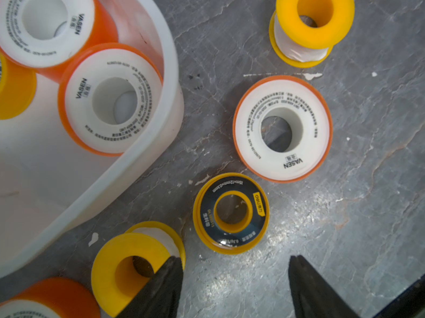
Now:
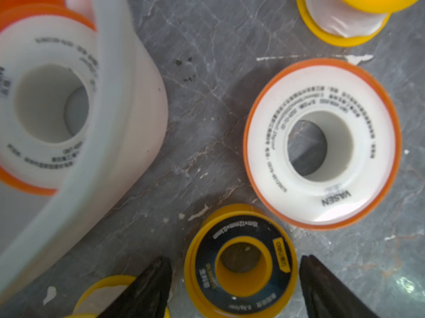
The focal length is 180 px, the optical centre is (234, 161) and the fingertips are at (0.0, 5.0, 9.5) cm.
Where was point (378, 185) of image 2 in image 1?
[319, 154]
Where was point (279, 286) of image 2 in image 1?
[257, 226]
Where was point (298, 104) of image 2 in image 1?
[267, 103]
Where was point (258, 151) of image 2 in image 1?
[242, 132]
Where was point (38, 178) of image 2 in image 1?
[103, 146]
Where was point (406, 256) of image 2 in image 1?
[351, 213]
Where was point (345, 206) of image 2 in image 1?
[298, 168]
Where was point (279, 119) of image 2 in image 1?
[255, 112]
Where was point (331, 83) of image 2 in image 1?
[288, 90]
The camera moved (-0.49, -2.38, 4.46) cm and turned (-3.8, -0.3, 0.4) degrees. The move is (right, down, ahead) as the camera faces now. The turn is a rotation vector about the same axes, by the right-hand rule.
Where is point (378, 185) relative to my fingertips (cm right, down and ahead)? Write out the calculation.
Match in image 1: (319, 154)
Lens distortion: small
Corrected for the turn = (319, 154) rotated by (3.8, 0.3, -0.4) degrees = (320, 141)
Disparity in x = 320 - 378 = -58 px
Pixels from centre = 320 - 234 = 86 px
Depth = (focal length × move right - pixels from centre × move ahead) / disparity = (180 × (-0.49) - 86 × 4.46) / (-58) = (-88.2 - 383.56) / (-58) = -471.76 / (-58) = 8.1 cm
Right of the camera = (x - centre x) × depth / focal length = (378 - 234) × 8.1 / 180 = 6.5 cm
Down from the camera = (y - centre y) × depth / focal length = (185 - 161) × 8.1 / 180 = 1.1 cm
From the fingertips = (right, down, depth) - fingertips = (6.5, 1.1, 8.1) - (0.0, 5.0, 9.5) = (6.5, -3.9, -1.4) cm
Is that point where the fingertips would close? no
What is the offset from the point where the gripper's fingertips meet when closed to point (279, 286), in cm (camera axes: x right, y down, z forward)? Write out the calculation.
Match in image 1: (257, 226)
Lens distortion: small
Corrected for the turn = (257, 226) rotated by (3.8, 0.3, -0.4) degrees = (258, 213)
Disparity in y = 213 - 286 = -73 px
Pixels from centre = 213 - 161 = 52 px
Depth = (focal length × move down - pixels from centre × move ahead) / disparity = (180 × (-2.38) - 52 × 4.46) / (-73) = (-428.4 - 231.92) / (-73) = -660.32 / (-73) = 9.0 cm
Right of the camera ≈ 2.2 cm
Down from the camera ≈ 5.9 cm
From the fingertips = (right, down, depth) - fingertips = (2.2, 5.9, 9.0) - (0.0, 5.0, 9.5) = (2.2, 0.9, -0.5) cm
Is that point where the fingertips would close? maybe
